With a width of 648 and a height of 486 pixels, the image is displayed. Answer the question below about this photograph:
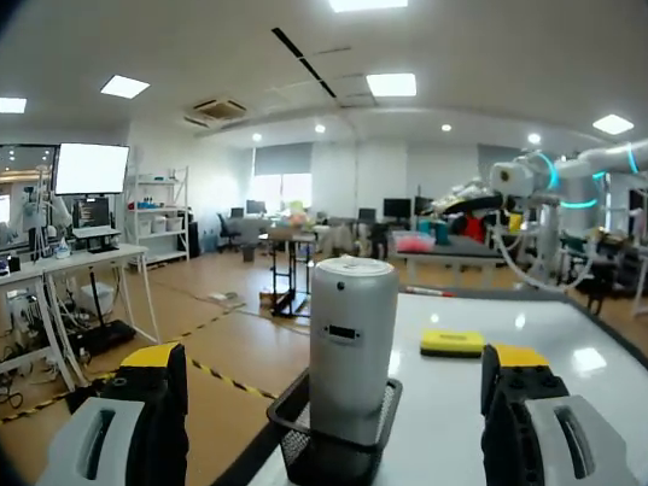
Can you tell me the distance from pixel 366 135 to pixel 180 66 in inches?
147.44

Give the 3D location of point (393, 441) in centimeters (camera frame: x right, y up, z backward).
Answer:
(6.8, -20.6, -19.7)

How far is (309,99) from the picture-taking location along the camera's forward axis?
3440mm

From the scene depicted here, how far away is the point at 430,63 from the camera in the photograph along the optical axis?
2.113 m

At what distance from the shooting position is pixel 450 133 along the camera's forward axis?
160.93 inches

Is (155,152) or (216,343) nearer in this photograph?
(216,343)

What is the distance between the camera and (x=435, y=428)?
0.677ft

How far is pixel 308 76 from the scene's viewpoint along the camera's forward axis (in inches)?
105.61

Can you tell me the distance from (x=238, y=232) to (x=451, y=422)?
5.680m

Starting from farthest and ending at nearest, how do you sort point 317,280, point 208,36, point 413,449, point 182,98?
point 182,98 > point 208,36 > point 413,449 > point 317,280

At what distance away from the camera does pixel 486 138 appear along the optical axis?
3.940 metres

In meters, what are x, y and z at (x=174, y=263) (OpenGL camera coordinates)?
(-2.705, -0.379, -4.050)

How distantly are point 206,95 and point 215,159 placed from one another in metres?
2.400

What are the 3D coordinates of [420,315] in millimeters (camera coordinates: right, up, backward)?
(211, -161, -521)

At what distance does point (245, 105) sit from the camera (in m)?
3.520

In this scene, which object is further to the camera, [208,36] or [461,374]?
[208,36]

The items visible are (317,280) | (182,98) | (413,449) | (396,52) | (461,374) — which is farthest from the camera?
(182,98)

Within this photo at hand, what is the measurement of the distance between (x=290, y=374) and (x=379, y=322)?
156.8 cm

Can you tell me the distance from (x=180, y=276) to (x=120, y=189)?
7.058ft

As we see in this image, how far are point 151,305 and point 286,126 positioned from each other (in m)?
3.912

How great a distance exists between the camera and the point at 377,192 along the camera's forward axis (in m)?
5.130

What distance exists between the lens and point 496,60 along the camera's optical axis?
168.6 cm

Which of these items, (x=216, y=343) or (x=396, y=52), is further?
(x=396, y=52)
